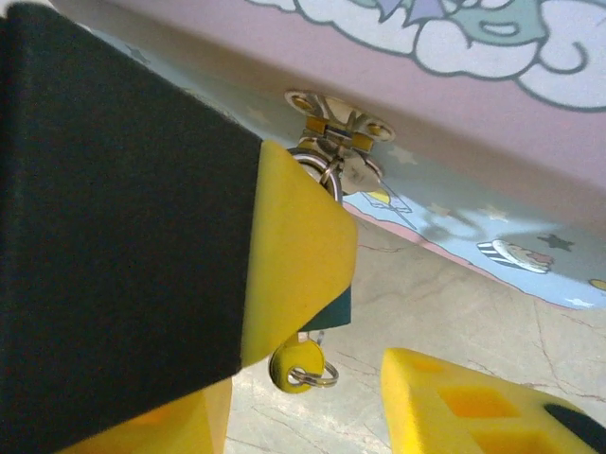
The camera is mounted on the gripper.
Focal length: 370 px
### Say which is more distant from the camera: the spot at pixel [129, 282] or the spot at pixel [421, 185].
The spot at pixel [421, 185].

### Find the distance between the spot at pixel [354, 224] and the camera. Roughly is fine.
88 millimetres.

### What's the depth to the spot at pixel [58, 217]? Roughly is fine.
42 millimetres.

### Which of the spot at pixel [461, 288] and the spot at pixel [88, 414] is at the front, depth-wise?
The spot at pixel [88, 414].

